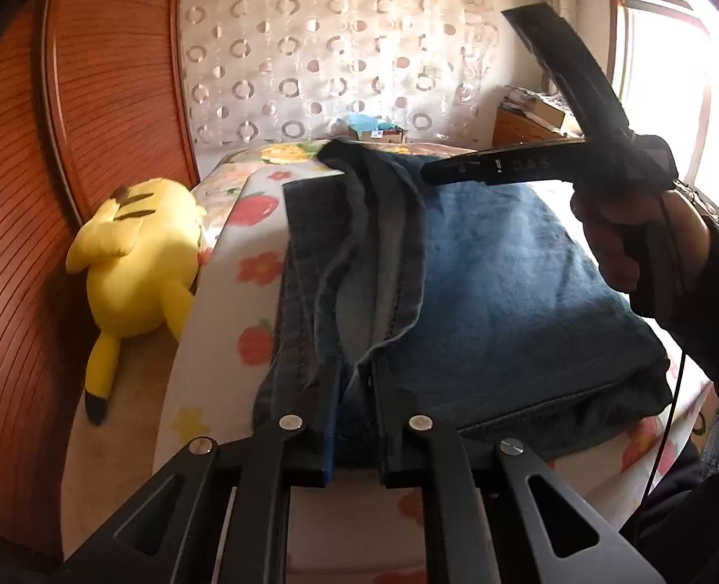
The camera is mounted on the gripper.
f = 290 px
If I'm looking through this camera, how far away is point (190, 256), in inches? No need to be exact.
About 18 inches
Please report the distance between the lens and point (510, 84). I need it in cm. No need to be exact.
About 163 centimeters
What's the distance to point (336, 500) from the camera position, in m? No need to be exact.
About 0.11 meters
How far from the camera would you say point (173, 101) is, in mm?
About 742 millimeters
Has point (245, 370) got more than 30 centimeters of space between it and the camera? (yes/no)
No
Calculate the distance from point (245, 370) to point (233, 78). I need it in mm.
About 2008 millimeters
